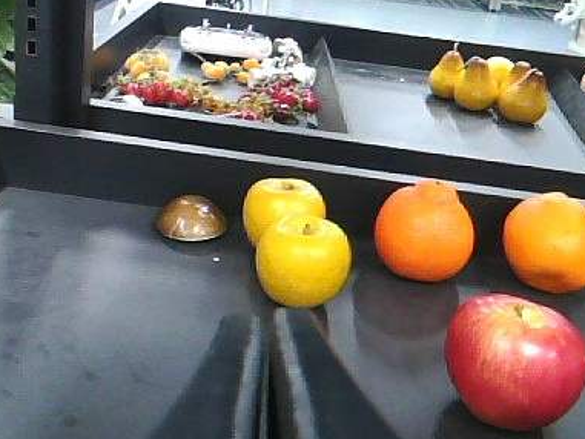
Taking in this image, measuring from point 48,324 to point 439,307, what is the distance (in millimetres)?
357

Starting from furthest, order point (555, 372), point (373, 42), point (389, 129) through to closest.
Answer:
1. point (373, 42)
2. point (389, 129)
3. point (555, 372)

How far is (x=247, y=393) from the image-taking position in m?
0.09

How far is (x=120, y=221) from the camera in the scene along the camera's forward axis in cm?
81.0

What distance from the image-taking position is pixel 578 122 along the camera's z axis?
143.0 centimetres

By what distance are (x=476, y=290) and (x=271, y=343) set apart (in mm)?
692

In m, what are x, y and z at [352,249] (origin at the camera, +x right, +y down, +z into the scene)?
(0.064, 0.032, 0.817)

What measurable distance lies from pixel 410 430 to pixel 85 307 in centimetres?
28.5

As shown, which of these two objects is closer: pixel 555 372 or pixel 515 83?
pixel 555 372

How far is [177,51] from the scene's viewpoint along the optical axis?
155.2 centimetres

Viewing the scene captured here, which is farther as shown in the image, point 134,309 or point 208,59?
point 208,59

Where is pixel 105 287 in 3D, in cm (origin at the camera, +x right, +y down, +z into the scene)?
(-16.8, 6.1, 68.9)

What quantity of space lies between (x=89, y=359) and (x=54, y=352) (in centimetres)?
2.9

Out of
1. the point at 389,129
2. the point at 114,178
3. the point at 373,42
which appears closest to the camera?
the point at 114,178

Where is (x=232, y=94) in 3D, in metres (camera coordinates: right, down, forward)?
(-0.102, -0.216, 1.309)

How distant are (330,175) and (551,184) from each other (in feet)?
0.99

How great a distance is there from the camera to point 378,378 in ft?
2.08

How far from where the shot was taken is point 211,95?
122.5 centimetres

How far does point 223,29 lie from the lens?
159.0 cm

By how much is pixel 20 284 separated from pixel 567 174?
0.65 m

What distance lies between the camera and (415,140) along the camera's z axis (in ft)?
4.04

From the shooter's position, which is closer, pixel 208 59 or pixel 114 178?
pixel 114 178

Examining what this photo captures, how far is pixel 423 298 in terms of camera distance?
0.75m
